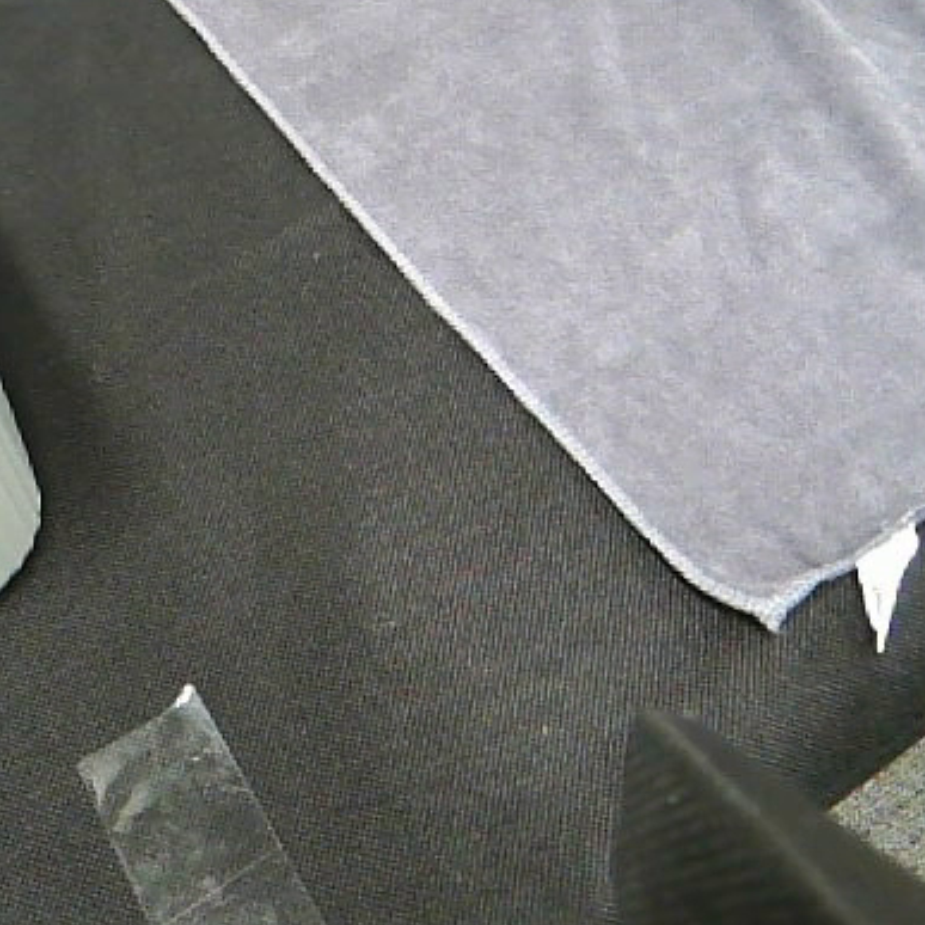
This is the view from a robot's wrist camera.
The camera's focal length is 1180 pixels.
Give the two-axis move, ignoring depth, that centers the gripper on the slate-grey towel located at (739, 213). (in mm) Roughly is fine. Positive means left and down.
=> [-178, -9]
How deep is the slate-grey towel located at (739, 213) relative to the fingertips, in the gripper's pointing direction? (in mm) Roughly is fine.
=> 367
